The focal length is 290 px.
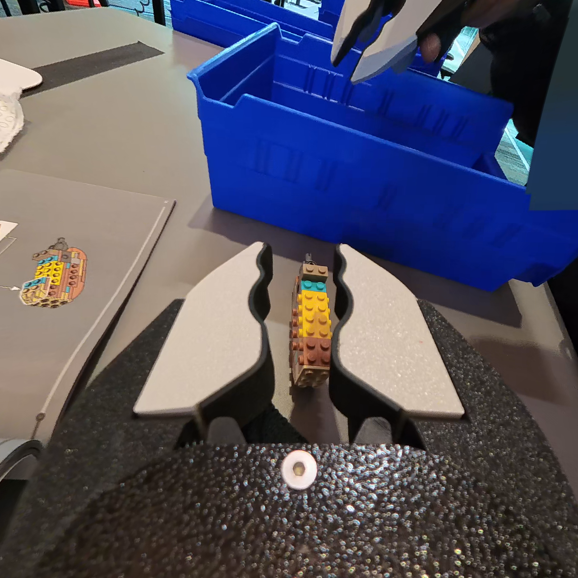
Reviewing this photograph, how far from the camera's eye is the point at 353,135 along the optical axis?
0.558 ft

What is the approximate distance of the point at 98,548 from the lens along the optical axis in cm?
4.4

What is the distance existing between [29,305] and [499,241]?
1.015ft

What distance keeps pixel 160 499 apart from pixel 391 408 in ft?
0.149

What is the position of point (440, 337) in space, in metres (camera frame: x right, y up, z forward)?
(0.042, -0.013, 0.078)

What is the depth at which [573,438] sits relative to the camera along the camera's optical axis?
0.188m

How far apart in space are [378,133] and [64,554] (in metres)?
0.406

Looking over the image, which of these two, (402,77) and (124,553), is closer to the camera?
(124,553)

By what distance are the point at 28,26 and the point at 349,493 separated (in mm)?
652

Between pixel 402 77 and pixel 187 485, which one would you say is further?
pixel 402 77

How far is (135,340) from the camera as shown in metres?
0.081

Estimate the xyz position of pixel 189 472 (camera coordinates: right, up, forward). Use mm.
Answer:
(-16, -30, 51)

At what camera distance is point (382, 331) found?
0.081m

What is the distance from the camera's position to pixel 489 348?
219mm

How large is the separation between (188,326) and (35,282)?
0.154 meters

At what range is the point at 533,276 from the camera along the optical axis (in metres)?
0.229

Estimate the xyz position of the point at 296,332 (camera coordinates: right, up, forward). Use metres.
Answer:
(0.005, -0.026, 0.177)

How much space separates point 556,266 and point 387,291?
214 millimetres

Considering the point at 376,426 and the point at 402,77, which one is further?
the point at 402,77

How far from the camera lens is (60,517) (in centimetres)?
5.1

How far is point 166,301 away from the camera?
0.192 meters
